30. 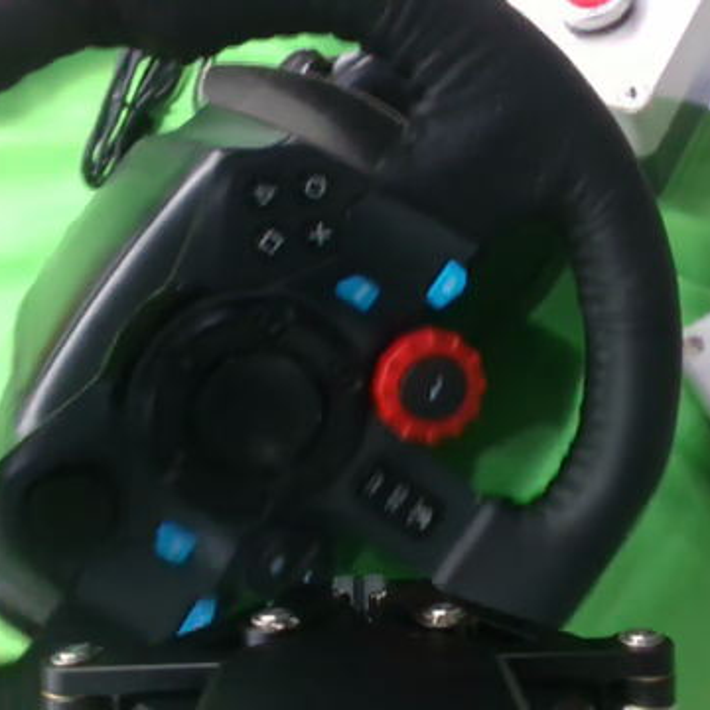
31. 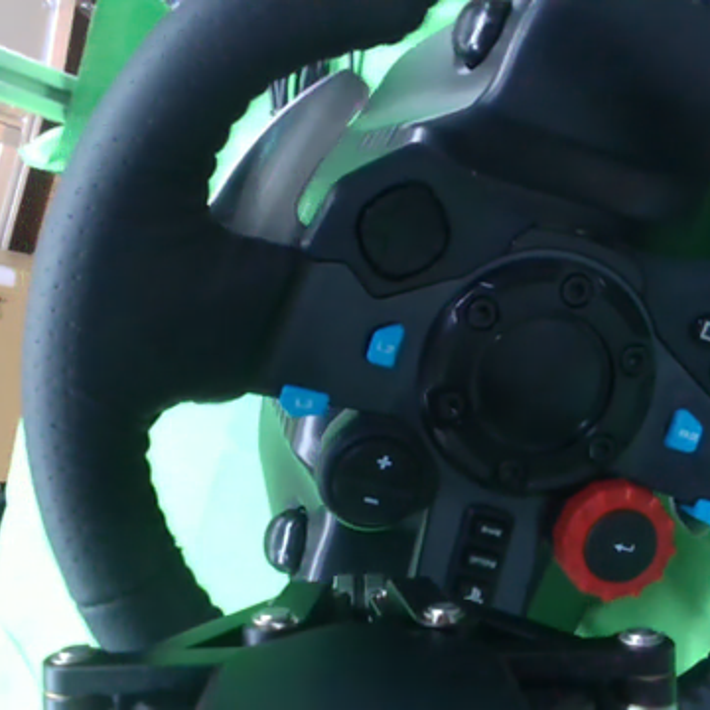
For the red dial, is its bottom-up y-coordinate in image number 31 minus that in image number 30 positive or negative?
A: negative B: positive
A
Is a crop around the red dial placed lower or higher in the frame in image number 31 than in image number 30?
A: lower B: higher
A
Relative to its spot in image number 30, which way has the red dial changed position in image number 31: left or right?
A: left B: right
B
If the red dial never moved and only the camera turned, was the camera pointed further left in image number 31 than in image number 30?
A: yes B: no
A
